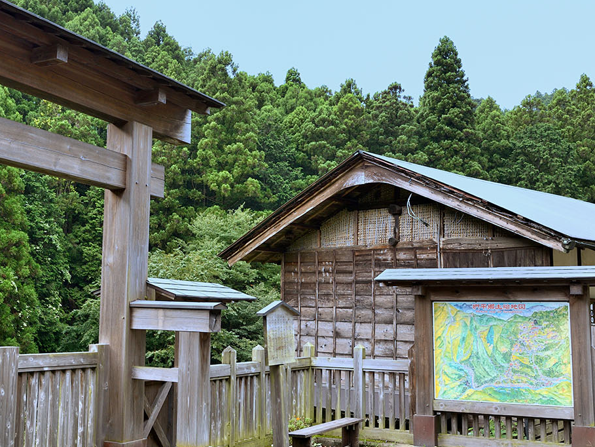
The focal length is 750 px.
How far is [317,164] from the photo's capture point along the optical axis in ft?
121

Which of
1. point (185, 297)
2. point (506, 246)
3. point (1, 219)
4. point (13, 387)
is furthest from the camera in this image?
point (1, 219)

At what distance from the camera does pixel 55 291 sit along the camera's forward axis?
25909 mm

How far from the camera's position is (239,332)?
22.0 metres

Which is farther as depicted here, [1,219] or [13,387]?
[1,219]

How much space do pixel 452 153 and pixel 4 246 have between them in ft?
70.0

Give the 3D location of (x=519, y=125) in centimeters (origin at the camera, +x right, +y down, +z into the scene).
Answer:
(1270, -569, 4446)

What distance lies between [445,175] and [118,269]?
27.7ft

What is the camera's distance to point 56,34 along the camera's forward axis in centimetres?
616

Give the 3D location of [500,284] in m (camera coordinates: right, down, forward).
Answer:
(2.82, 0.85, 10.88)

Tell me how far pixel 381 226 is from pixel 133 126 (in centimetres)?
784

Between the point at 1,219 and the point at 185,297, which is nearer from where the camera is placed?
the point at 185,297

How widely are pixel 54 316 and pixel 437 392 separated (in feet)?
55.1

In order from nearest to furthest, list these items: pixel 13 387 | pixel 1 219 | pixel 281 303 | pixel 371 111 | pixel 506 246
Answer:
1. pixel 13 387
2. pixel 281 303
3. pixel 506 246
4. pixel 1 219
5. pixel 371 111

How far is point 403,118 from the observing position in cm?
3913

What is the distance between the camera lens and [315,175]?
121 ft

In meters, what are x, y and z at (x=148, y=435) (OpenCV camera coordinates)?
(-1.56, 2.21, 7.84)

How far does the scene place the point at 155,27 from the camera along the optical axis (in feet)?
140

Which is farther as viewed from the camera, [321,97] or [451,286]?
[321,97]

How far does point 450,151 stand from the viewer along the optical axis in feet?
118

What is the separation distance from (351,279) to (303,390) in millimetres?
3667

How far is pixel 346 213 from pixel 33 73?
945 cm

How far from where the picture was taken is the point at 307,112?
4042cm
